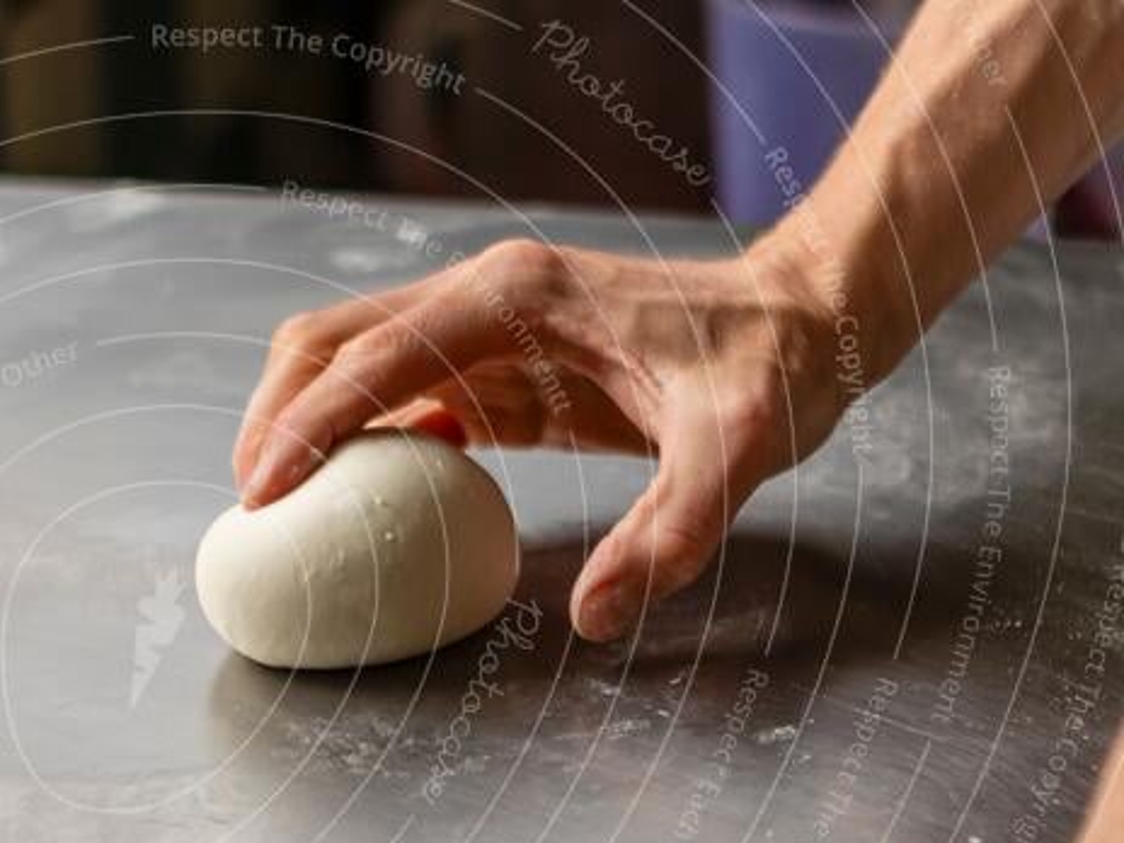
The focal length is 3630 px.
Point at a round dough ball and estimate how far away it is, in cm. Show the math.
Pixel: (362, 558)
Opposite edges: (202, 606), (509, 514)
Apparent span = √((509 - 202)² + (606 - 514)²) = 320 px
True span ≈ 8.5 cm
Distance = focal length × true span / apparent span = 3630 × 8.5 / 320 = 96.4 cm
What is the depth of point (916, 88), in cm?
106.5
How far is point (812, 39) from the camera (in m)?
1.310
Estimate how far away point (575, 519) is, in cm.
103.4
